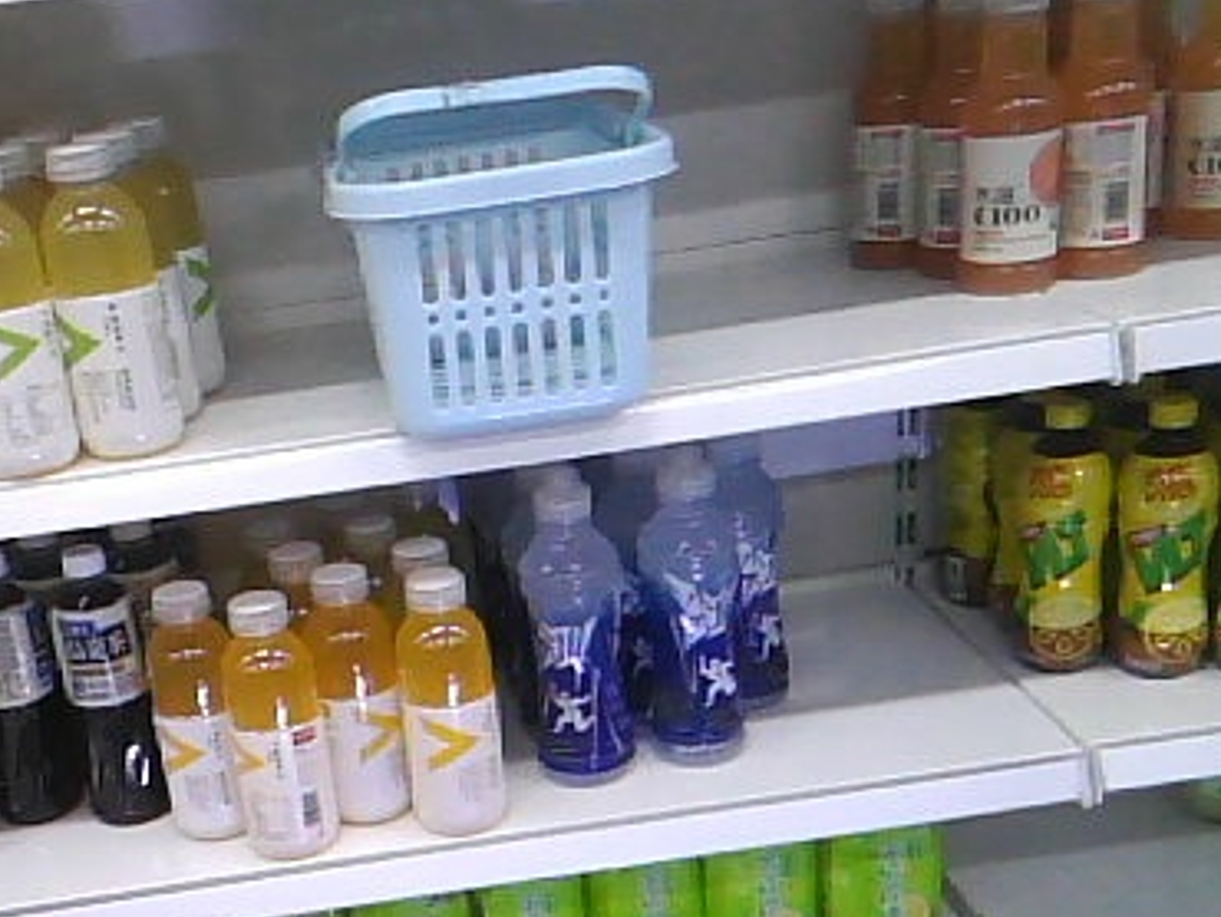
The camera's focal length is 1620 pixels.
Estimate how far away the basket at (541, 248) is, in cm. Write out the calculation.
True size ~ 16.4 cm
Opposite edges: (363, 272), (648, 235)
Size in pixels = sqrt((648 - 363)**2 + (272 - 235)**2) = 287 px
Depth = focal length * true size / size in pixels = 1620 * 16.4 / 287 = 92.6 cm
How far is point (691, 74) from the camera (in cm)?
127.2
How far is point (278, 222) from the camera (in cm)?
129.5
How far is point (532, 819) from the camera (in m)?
1.152
